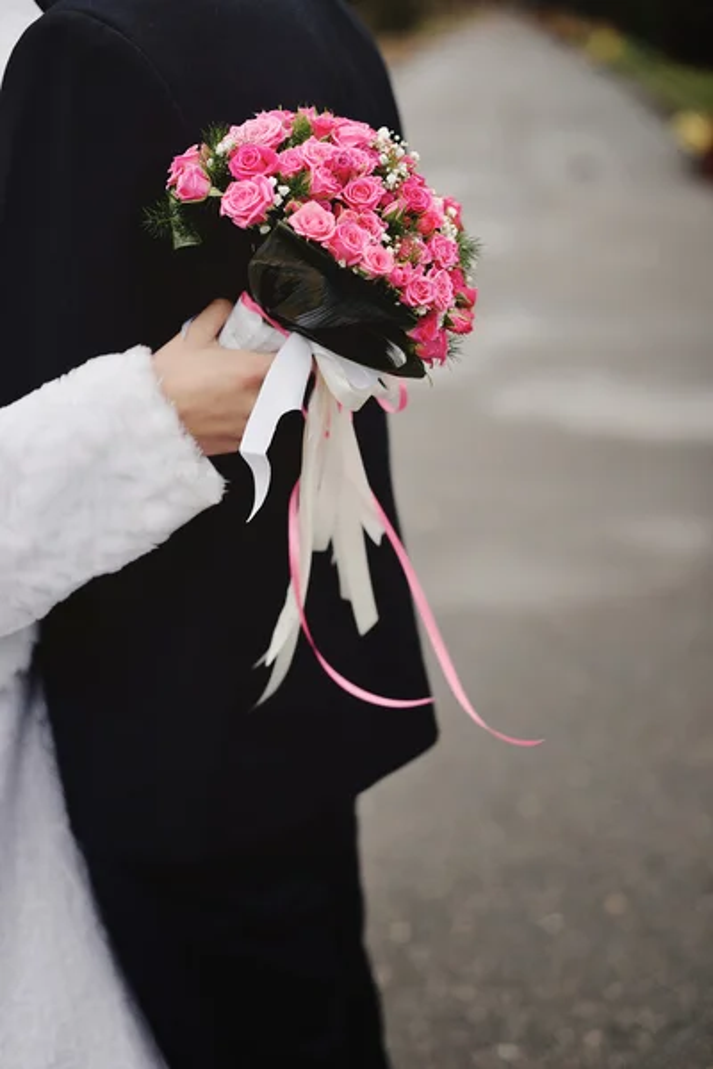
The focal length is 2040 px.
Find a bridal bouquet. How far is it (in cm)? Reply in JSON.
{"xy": [332, 321], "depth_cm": 123.1}
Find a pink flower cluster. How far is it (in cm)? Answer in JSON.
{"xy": [344, 209], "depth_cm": 124.6}
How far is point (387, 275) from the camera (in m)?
1.23
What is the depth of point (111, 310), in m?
1.26
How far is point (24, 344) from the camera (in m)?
1.27
